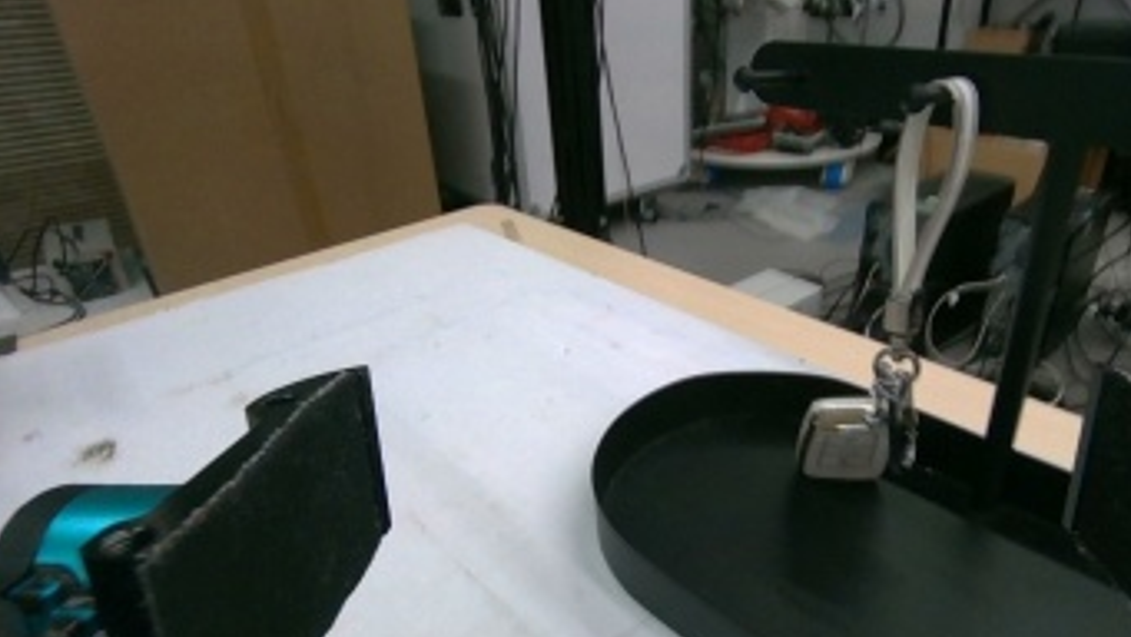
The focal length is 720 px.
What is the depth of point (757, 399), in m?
0.380
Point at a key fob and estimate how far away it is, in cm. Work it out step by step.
Location: (844, 436)
Opposite edges: (800, 439), (887, 439)
Span in pixels = 887 - 800 = 87 px
Real span: about 3.8 cm
Distance = focal length * real span / span in pixels = 720 * 3.8 / 87 = 31.4 cm
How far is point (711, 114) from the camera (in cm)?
307.2
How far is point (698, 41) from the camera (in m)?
2.876
